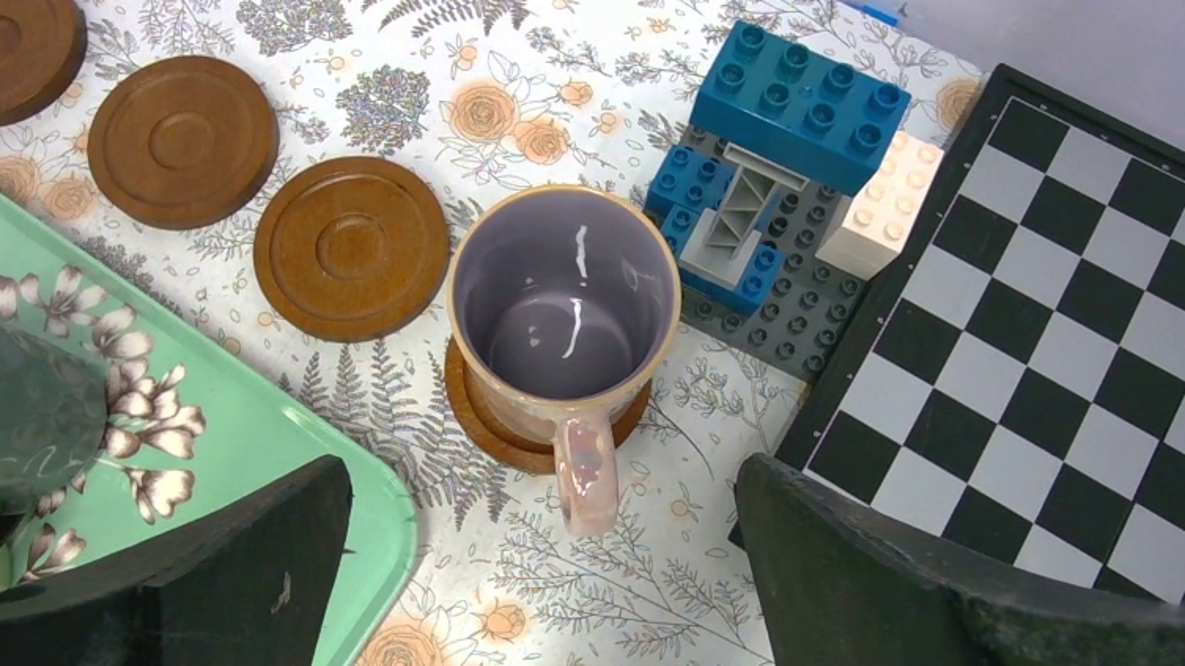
in this photo, which way does the dark coaster located at (x=184, y=133) have to slide to end up at the reddish coaster located at (x=527, y=455): right or left?
Answer:
right
The pinkish-beige cup is the destination. Which way should the dark coaster located at (x=184, y=133) be pushed: left or right?
Answer:
right
Picture-wise, does getting the pinkish-beige cup to the dark coaster located at (x=184, y=133) require moving it down or up?
Answer:
up
Image-space vertical direction needed to move the reddish coaster located at (x=527, y=455) onto the pinkish-beige cup: up or down?
Answer:
up
Would you say the dark coaster located at (x=184, y=133) is wider than 50 millimetres?
Answer:
yep
